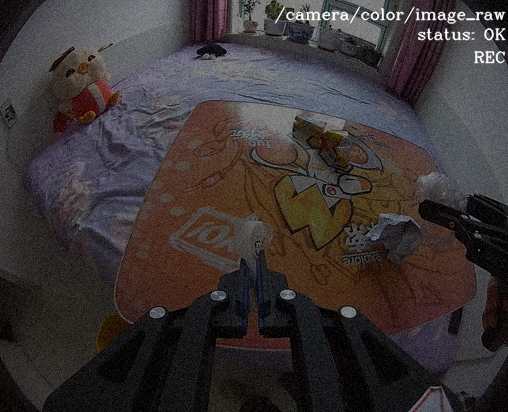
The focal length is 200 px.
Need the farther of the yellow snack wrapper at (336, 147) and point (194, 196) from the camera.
yellow snack wrapper at (336, 147)
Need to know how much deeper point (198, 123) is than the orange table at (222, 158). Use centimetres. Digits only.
4.5
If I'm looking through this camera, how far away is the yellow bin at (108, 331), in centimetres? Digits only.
39.9
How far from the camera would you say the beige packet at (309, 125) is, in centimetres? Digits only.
28.0
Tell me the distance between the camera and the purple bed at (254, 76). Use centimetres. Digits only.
97.8
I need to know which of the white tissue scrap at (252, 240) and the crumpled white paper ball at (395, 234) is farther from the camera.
crumpled white paper ball
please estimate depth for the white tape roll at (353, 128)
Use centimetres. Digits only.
32.5
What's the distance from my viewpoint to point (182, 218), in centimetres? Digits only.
19.7
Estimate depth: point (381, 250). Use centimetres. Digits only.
19.1
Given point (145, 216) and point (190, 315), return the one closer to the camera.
point (190, 315)
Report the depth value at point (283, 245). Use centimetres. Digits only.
18.9
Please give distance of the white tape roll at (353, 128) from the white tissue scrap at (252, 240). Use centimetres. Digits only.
33.7
